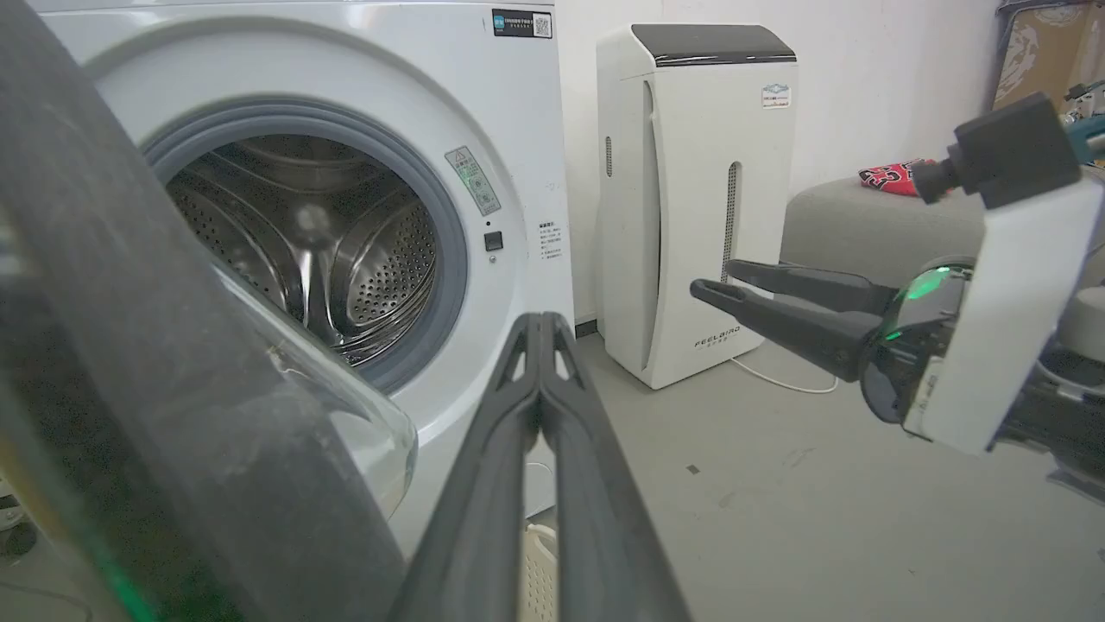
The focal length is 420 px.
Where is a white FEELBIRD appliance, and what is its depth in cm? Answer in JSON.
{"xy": [699, 189], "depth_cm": 79.9}
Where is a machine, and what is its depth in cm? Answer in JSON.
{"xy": [519, 129], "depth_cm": 45.8}
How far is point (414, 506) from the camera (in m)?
0.54
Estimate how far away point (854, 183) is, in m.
1.28
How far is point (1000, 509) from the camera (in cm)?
65.1
